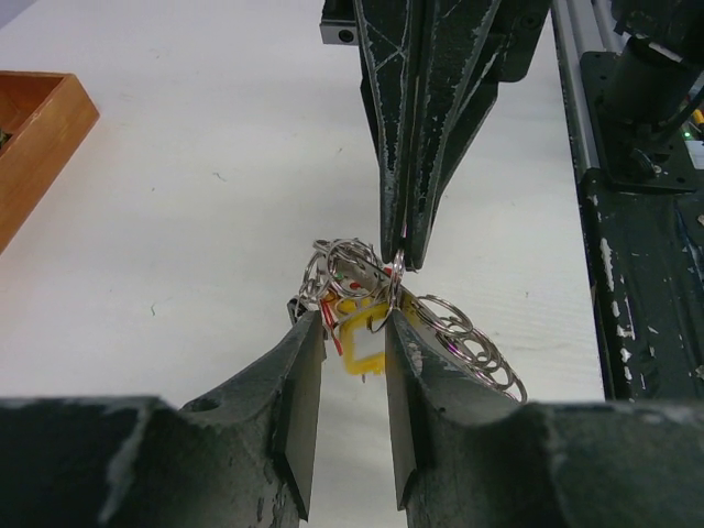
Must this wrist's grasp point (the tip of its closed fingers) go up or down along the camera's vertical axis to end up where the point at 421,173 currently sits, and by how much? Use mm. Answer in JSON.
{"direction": "up", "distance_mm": 44}

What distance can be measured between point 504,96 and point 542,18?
321 millimetres

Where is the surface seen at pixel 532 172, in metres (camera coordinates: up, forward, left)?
(0.079, 0.369, -0.150)

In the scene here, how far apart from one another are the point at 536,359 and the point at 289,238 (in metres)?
0.197

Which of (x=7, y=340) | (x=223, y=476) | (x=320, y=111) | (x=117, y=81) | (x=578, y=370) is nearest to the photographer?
(x=223, y=476)

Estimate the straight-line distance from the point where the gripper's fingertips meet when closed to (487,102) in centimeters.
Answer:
9.2

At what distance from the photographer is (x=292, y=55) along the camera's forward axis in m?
0.493

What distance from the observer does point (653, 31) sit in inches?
12.27

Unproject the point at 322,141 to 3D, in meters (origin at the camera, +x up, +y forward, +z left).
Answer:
(0.114, 0.403, 0.034)

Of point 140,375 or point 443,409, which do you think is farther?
point 140,375

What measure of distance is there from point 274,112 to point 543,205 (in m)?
0.271

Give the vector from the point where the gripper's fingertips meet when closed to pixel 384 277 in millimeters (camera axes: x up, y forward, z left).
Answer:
(14, 10, -12)

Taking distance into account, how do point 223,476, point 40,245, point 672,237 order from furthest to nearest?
1. point 40,245
2. point 672,237
3. point 223,476

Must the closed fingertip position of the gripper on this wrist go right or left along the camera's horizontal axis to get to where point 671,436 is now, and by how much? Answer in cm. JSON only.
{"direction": "right", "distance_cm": 2.6}

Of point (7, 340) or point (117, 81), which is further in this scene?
point (117, 81)

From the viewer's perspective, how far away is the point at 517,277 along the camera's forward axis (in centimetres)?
30.9

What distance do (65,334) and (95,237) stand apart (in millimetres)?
88

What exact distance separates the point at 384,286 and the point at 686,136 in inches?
15.20

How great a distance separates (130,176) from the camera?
38.8cm

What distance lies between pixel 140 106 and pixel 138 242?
7.53 inches

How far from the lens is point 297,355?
3.92 inches

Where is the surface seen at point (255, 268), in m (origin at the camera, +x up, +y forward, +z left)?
(-0.004, 0.323, 0.077)

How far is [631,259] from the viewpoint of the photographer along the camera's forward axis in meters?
0.311

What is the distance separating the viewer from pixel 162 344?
0.290 meters

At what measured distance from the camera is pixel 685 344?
272mm

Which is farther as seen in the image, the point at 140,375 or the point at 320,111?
the point at 320,111

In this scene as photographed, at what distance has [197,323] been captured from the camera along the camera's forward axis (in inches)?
11.73
